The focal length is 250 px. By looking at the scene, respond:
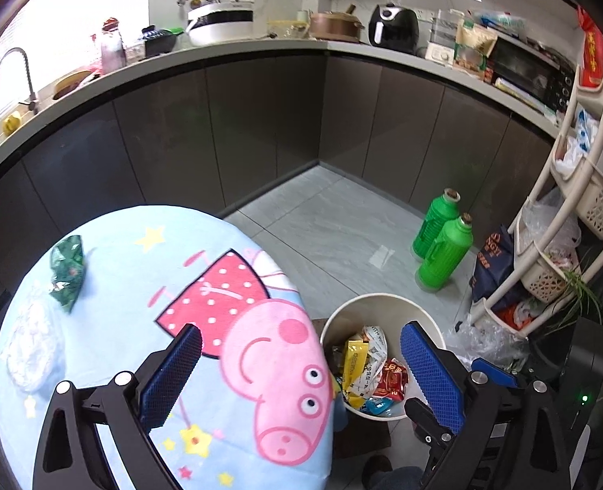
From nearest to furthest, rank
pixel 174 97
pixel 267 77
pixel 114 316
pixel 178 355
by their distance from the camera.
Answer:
pixel 178 355 → pixel 114 316 → pixel 174 97 → pixel 267 77

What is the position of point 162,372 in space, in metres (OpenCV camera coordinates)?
(-0.049, 0.044, 0.069)

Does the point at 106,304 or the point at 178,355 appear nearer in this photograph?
the point at 178,355

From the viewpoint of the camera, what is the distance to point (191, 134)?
79.4 centimetres

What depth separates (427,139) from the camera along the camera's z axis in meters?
0.97

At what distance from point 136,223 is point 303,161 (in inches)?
47.63

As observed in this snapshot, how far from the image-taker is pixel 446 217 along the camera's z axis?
2.711 ft

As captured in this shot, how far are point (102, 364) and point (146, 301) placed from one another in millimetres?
96

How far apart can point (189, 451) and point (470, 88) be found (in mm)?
1235

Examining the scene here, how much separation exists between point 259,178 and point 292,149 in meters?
0.25

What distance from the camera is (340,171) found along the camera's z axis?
1.46 metres

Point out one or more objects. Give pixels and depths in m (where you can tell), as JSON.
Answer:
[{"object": "blue cartoon-pig cloth", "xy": [249, 351], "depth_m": 0.213}, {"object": "white plastic bag", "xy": [31, 343]}, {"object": "cream bin", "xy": [377, 301], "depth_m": 0.381}, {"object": "yellow wrapper", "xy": [353, 360], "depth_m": 0.375}, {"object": "white basket rack", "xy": [573, 213]}, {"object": "crumpled green wrapper", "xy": [68, 272]}]

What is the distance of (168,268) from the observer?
275 mm

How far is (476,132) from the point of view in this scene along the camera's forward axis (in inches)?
30.50

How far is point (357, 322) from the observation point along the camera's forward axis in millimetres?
420

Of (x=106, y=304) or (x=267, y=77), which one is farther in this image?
(x=267, y=77)

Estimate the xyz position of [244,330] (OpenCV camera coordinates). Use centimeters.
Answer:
(-5.5, 8.2, 22.7)

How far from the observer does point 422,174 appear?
1091 millimetres
